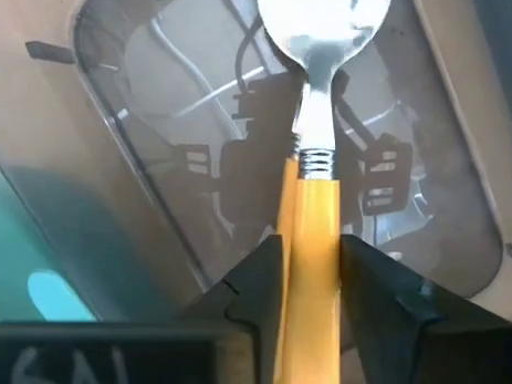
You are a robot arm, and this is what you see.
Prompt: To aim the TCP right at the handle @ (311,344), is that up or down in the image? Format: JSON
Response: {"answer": "down"}

